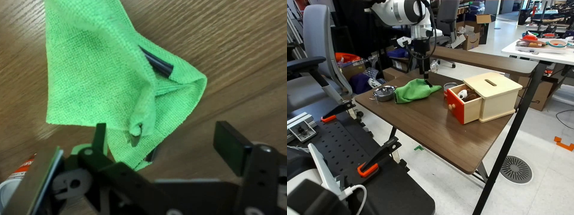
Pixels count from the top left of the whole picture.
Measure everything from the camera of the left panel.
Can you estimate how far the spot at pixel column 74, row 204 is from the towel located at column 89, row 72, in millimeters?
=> 179
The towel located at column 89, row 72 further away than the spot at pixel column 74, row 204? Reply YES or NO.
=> NO
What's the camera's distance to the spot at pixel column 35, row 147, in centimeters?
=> 25.6
